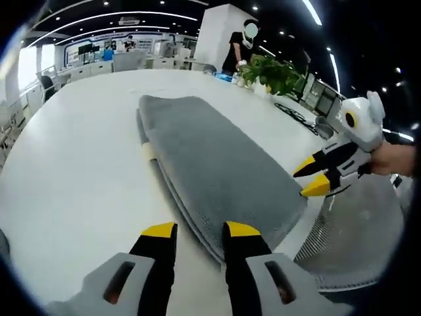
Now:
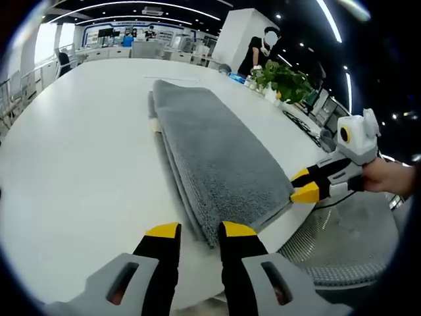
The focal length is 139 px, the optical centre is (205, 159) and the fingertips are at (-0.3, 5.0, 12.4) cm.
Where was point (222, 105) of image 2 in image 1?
[213, 110]
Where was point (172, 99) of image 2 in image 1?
[161, 114]
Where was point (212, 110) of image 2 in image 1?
[203, 119]
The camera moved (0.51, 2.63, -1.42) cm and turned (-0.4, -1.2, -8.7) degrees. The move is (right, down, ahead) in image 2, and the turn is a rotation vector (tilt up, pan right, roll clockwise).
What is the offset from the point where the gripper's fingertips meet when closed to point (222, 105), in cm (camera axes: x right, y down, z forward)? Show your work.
Match in image 1: (213, 110)
Lens distortion: small
Without the rotation = (213, 110) rotated by (0.4, 1.2, 8.7) degrees = (223, 111)
Parallax in y = 111 - 105 = 6 px, too small to triangulate
Depth ≈ 31.7 cm
Right of the camera ≈ 4.0 cm
Down from the camera ≈ -13.2 cm
Offset = (right, down, depth) - fingertips = (4.0, -13.2, 31.7) - (-0.3, 5.0, 12.4) = (4.3, -18.2, 19.3) cm
Between the fingers? no
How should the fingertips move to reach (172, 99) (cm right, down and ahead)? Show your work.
Match in image 1: (161, 114)
Lens distortion: small
Without the rotation = (161, 114) rotated by (0.4, 1.2, 8.7) degrees = (171, 107)
Parallax in y = 107 - 99 = 8 px, too small to triangulate
Depth ≈ 26.5 cm
Right of the camera ≈ -6.9 cm
Down from the camera ≈ -12.5 cm
Offset = (right, down, depth) - fingertips = (-6.9, -12.5, 26.5) - (-0.3, 5.0, 12.4) = (-6.6, -17.5, 14.1) cm
Between the fingers? no
